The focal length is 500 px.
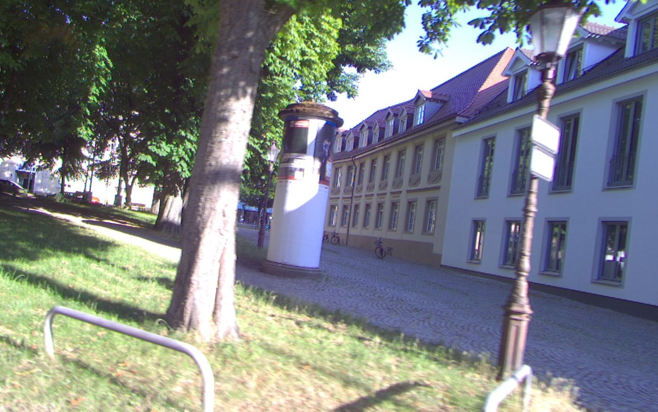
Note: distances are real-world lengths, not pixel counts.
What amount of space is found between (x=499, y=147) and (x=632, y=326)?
37.0 ft

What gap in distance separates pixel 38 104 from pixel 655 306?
27.1m

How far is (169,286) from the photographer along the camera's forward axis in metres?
7.87

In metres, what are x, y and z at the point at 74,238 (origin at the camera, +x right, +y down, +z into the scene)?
(-6.15, 0.75, 11.35)

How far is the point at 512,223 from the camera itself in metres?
21.6

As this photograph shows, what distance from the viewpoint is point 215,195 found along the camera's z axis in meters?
4.60

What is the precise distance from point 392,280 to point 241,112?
1210cm

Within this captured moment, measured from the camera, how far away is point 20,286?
5.99 metres

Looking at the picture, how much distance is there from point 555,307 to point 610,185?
4493 mm

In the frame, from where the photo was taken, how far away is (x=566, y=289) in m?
17.8

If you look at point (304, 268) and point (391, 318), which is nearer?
point (391, 318)

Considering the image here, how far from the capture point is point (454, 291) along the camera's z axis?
16081 mm

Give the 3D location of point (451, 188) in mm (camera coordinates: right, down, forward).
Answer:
(6278, -842, 26627)

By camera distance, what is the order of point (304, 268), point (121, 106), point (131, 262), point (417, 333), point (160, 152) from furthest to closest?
1. point (121, 106)
2. point (160, 152)
3. point (304, 268)
4. point (131, 262)
5. point (417, 333)

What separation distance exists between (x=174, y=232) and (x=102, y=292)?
10.7 meters

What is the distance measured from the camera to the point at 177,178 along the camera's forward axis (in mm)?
17204

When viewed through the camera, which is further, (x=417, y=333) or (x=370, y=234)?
(x=370, y=234)

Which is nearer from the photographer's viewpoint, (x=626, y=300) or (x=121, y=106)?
(x=626, y=300)

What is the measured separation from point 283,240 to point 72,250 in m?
4.83

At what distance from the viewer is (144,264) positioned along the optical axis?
9578 mm

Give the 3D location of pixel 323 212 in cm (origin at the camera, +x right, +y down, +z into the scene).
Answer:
(-16, 15, 1249)

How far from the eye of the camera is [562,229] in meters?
18.8

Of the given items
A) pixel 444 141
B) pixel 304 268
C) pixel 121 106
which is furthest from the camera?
pixel 121 106
